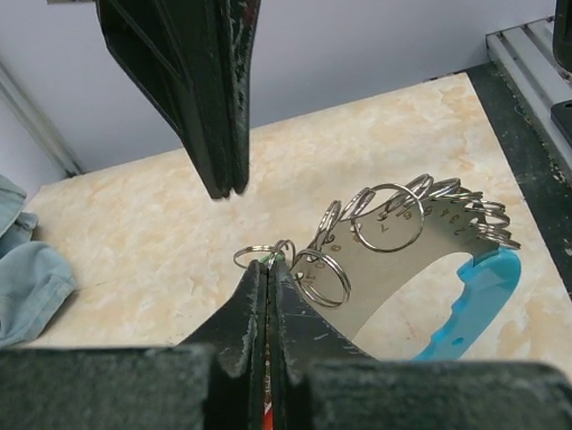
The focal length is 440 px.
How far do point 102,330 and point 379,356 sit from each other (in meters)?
0.272

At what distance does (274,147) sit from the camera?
578mm

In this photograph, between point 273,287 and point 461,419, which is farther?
point 273,287

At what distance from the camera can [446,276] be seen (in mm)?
337

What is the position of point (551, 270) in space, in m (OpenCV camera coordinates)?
(0.186, 0.039, 0.313)

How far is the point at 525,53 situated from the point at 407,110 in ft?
0.513

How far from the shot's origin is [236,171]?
0.139 m

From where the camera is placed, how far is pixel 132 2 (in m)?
0.143

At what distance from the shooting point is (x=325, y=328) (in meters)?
0.090

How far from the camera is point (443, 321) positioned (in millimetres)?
311

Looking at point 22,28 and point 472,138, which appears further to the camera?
point 22,28

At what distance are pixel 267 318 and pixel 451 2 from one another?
605mm

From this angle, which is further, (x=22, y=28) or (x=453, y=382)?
(x=22, y=28)

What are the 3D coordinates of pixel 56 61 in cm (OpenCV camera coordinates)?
(-36.8, -24.6, 68.3)

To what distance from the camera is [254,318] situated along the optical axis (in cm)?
9.5

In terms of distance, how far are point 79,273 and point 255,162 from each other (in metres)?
0.255

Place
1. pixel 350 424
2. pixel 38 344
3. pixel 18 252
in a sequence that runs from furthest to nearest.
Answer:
pixel 18 252, pixel 38 344, pixel 350 424

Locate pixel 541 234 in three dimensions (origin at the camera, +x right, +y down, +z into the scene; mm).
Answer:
(202, 15, 353)

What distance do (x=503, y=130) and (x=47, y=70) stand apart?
26.51 inches

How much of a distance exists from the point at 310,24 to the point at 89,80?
1.213ft

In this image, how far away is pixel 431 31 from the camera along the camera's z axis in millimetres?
603

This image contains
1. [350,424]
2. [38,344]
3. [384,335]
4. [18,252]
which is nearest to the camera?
[350,424]

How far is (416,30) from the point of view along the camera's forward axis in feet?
1.979
